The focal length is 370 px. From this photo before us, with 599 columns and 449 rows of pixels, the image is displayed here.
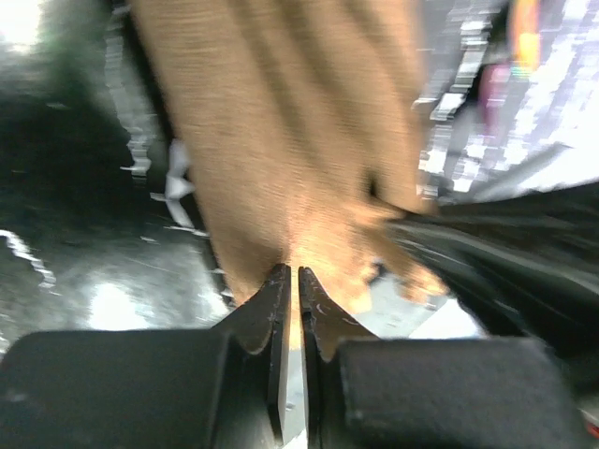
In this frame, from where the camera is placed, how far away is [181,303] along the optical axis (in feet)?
0.47

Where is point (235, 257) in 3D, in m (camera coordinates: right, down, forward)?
(-0.025, 0.011, 0.139)

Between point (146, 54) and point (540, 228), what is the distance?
12.3cm

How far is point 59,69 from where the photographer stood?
86mm

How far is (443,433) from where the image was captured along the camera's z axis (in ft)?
0.10

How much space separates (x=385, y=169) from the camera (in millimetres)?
133

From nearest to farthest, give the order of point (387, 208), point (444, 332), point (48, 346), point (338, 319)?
point (48, 346) → point (338, 319) → point (387, 208) → point (444, 332)

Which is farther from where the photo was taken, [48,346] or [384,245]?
[384,245]

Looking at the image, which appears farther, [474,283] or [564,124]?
[564,124]

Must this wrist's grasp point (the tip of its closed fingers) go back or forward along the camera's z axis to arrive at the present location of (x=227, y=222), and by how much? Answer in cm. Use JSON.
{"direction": "back", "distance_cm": 2.1}

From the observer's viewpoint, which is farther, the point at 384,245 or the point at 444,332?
the point at 444,332

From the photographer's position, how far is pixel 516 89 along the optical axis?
0.29 meters

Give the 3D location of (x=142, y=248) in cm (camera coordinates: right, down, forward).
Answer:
(-5.3, 0.7, 12.2)

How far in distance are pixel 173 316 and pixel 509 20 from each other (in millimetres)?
264

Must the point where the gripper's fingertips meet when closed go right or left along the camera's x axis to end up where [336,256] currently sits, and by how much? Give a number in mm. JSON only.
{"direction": "right", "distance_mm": 19}

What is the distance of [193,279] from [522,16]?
0.25 meters

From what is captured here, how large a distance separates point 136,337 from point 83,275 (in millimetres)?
95

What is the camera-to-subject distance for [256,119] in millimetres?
110

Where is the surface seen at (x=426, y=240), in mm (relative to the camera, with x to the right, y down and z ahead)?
(47, 5, 138)

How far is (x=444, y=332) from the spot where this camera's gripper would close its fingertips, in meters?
0.34

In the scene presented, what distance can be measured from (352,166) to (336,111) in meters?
0.02

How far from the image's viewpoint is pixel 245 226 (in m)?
0.13

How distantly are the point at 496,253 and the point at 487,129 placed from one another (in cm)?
21.0

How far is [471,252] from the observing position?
121 mm

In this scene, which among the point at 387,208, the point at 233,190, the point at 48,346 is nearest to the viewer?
the point at 48,346

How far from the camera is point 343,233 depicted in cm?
16.1

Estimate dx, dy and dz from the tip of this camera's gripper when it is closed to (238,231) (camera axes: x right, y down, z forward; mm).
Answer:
(-20, -18, -19)
